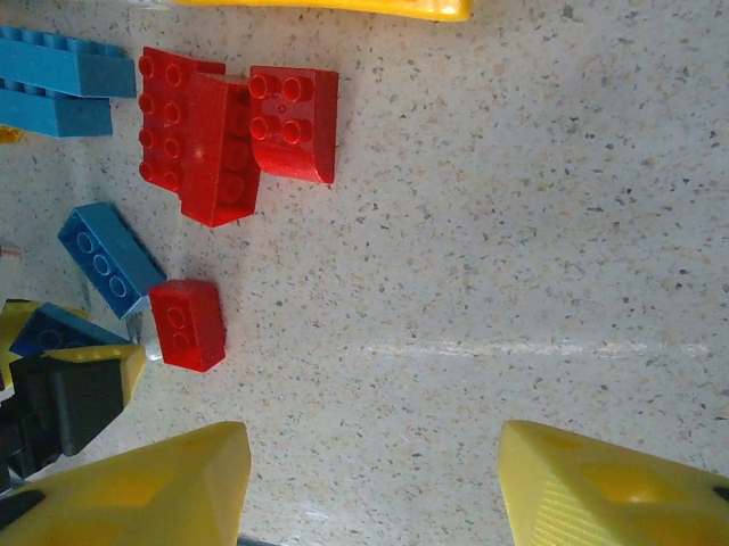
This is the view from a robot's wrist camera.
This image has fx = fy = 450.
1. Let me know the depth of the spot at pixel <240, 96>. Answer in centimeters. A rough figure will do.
I'd say 18 cm.
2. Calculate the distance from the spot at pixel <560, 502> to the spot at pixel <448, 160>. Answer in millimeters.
About 141 mm.
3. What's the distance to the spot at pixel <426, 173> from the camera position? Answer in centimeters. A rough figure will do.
It's 19 cm away.
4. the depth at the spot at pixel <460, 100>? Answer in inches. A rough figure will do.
Somewhere near 7 in.
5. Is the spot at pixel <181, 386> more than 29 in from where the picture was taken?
No
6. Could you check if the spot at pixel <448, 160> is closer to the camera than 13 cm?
No
